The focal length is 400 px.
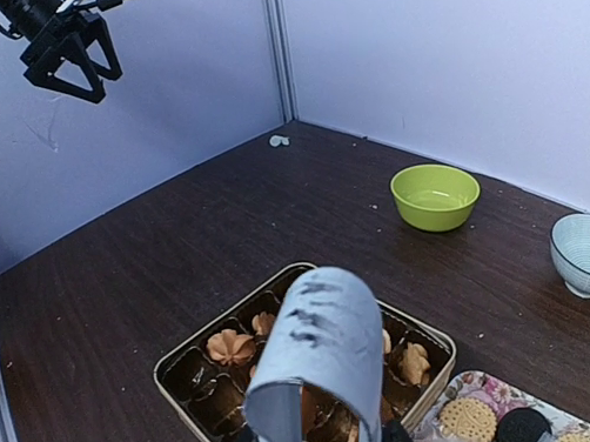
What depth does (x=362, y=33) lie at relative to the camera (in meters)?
0.661

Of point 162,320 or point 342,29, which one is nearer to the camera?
point 162,320

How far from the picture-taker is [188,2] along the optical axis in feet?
2.174

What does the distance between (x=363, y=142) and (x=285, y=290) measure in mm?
430

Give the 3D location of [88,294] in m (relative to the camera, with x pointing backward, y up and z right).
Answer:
(-0.474, -0.096, -0.273)

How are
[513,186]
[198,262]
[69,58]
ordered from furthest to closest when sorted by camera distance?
[513,186] > [198,262] > [69,58]

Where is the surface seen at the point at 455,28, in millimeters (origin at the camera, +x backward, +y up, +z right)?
(-523, 293, 240)

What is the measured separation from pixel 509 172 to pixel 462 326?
32.9 cm

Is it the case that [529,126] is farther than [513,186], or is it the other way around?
[513,186]

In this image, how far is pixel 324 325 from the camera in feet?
0.225

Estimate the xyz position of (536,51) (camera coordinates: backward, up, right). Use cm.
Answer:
(-44.4, 23.6, 32.9)

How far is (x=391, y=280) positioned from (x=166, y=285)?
0.269 meters

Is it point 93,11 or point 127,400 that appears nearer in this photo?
point 127,400

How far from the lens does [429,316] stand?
0.374 metres

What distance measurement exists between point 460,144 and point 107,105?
617 millimetres

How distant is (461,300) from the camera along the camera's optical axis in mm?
384

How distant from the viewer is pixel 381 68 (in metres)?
0.670

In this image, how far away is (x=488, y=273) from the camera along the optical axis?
408mm

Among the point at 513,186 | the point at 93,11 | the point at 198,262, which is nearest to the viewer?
the point at 93,11

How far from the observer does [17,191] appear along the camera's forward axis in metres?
0.578

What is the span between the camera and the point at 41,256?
565 mm

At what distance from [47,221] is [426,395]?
67.6cm

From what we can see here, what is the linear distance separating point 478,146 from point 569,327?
0.355 metres
